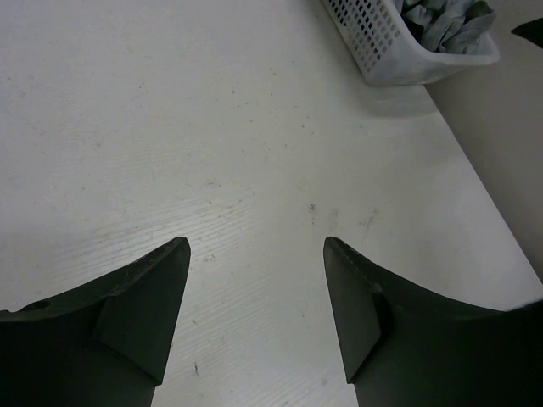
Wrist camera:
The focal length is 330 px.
1. you're the gripper. is the white perforated plastic basket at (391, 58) less than 900 mm from your fingertips? True or false?
true
